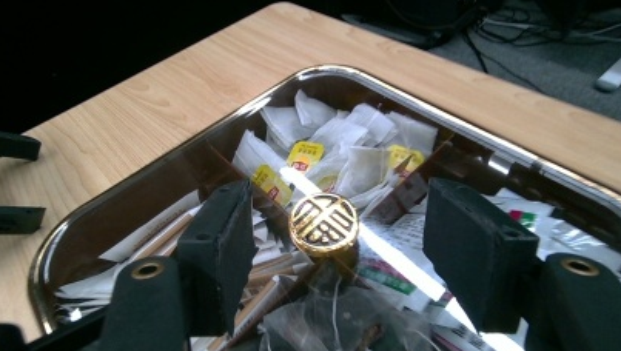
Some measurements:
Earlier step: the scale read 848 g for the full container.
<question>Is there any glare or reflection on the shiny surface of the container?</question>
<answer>Yes, bright streaks of glare</answer>
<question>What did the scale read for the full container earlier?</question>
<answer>848 g</answer>
<question>Of the spot at x=173, y=93 and the gold knob at x=324, y=222, which is a longer way from the camera?</question>
<answer>spot at x=173, y=93</answer>
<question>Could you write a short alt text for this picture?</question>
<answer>A robot gripper hovers over a divided container of tea bags and packets on a wooden table.</answer>
<question>From where this photo was taken, how far away is the spot at x=453, y=94, in inches? Just the number.</question>
<answer>13.0</answer>
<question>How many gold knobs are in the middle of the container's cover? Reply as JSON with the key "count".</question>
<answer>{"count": 1}</answer>
<question>Is the spot at x=259, y=280 out past 10 inches from the camera? Yes or no?</question>
<answer>No</answer>
